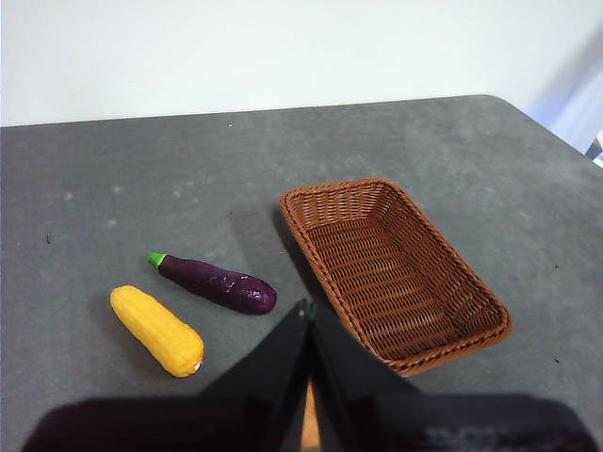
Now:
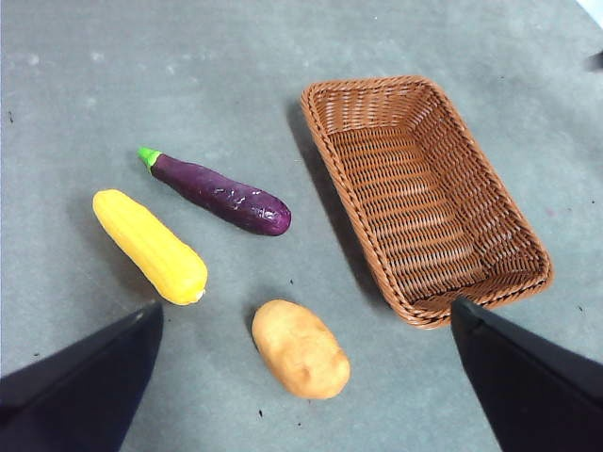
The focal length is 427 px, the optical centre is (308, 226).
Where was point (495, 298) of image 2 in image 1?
[458, 347]
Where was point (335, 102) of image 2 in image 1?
[310, 203]
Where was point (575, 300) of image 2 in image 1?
[550, 354]
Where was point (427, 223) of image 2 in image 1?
[399, 294]
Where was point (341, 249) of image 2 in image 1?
hidden
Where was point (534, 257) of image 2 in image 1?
[494, 311]
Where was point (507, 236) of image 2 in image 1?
[469, 297]
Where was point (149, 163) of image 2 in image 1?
[157, 263]
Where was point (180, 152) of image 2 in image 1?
[183, 254]
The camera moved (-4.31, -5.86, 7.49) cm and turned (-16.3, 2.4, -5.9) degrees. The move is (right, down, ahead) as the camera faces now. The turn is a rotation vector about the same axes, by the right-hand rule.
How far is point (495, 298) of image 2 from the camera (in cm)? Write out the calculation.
Same point in image 1: (458, 347)
Lens distortion: small
With the camera's turn undone = (458, 347) rotated by (16.3, -2.4, 5.9) degrees = (426, 235)
Parallax in x = 426 - 495 = -69 px
Pixels from centre = 426 - 308 = 118 px
Depth = (focal length * move right - pixels from centre * move ahead) / parallax = (427 * (-4.31) - 118 * 7.49) / (-69) = (-1840.37 - 883.82) / (-69) = -2724.19 / (-69) = 39.5 cm
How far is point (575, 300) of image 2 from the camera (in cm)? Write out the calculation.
Same point in image 1: (550, 354)
Lens distortion: small
With the camera's turn undone = (550, 354) rotated by (16.3, -2.4, 5.9) degrees = (509, 249)
Parallax in x = 509 - 575 = -66 px
Pixels from centre = 509 - 308 = 201 px
Depth = (focal length * move right - pixels from centre * move ahead) / parallax = (427 * (-4.31) - 201 * 7.49) / (-66) = (-1840.37 - 1505.49) / (-66) = -3345.86 / (-66) = 50.7 cm
